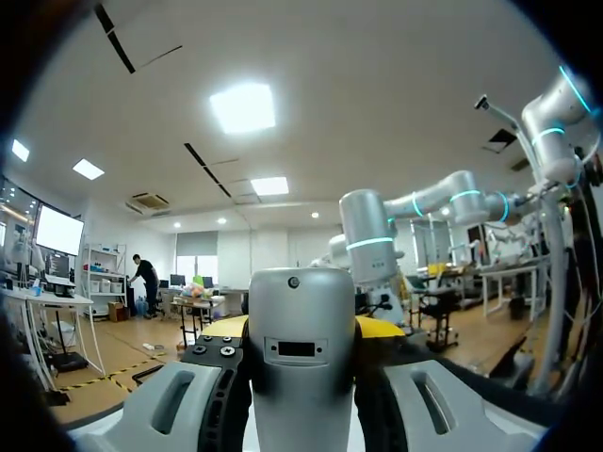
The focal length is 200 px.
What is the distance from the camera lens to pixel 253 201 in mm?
4006

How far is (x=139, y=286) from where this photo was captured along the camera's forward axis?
11.957 ft

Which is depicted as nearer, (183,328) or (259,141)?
(183,328)

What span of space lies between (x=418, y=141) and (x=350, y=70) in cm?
152.1

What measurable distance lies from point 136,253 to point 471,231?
8871 millimetres

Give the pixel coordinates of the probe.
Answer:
[301,349]

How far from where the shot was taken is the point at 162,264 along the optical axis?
4.53 m

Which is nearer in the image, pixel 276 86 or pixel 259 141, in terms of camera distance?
pixel 276 86

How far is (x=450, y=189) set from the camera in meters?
0.55

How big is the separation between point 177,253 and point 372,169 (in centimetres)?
529.6

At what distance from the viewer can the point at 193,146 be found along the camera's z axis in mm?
2079

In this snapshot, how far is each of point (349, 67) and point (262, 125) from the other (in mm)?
1107

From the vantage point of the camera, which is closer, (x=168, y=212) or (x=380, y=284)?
(x=380, y=284)

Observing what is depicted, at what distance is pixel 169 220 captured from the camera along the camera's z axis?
410.1 centimetres

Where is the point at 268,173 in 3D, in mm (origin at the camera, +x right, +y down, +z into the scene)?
(-605, -939, 3036)

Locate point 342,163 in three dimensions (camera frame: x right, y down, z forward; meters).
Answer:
(0.551, -1.056, 2.871)

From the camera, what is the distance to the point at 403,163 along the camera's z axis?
2.82 metres

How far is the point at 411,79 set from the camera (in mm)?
1288
